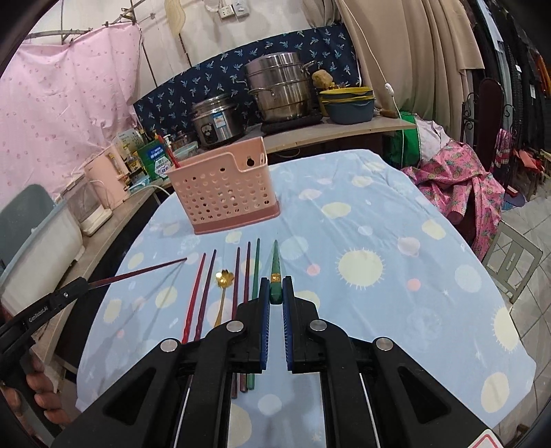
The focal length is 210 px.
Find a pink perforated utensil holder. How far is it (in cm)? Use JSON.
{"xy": [222, 187], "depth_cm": 36.4}
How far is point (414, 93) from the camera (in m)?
0.868
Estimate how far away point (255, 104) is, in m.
1.122
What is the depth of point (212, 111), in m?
0.881
